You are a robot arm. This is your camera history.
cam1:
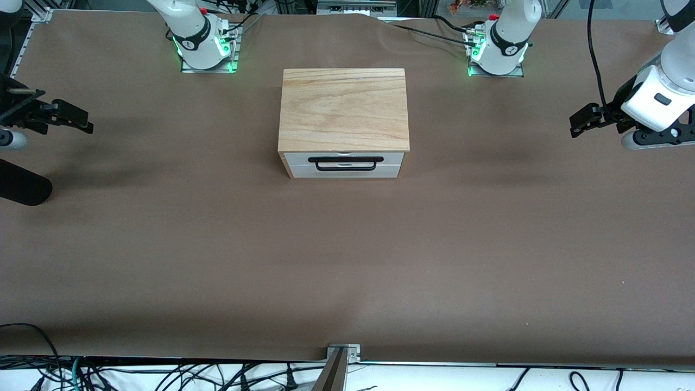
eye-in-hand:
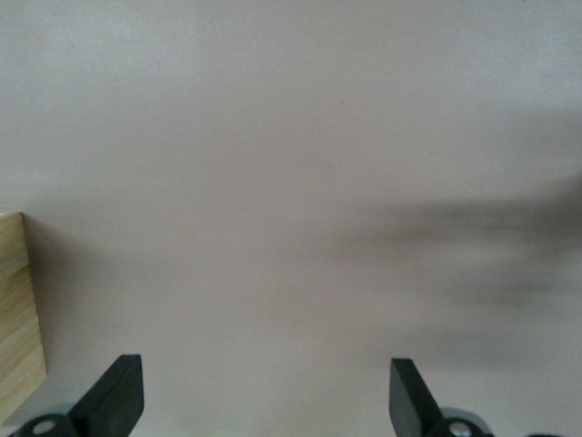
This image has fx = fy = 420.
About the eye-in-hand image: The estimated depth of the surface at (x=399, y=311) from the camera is 59.4 cm.
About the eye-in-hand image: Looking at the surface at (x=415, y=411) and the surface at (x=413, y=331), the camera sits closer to the surface at (x=415, y=411).
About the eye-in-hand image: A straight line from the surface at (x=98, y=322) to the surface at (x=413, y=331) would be 45.9 cm long.
